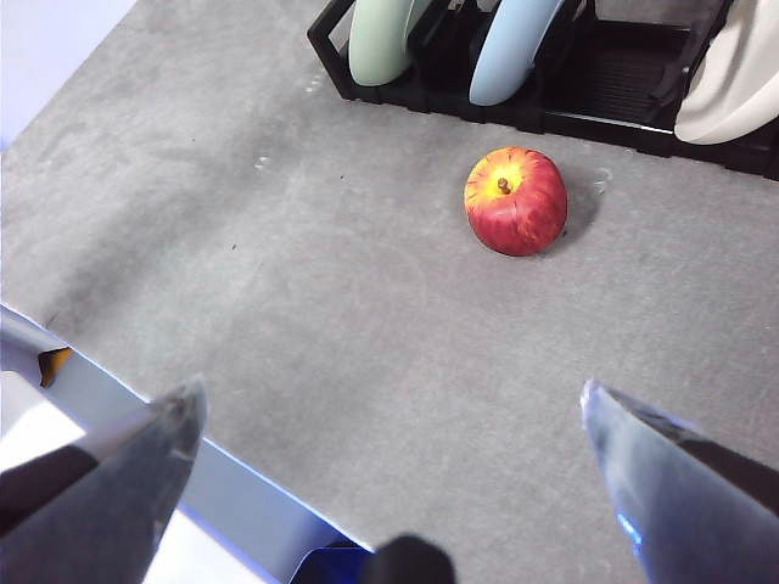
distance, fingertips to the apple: 9.9 inches.
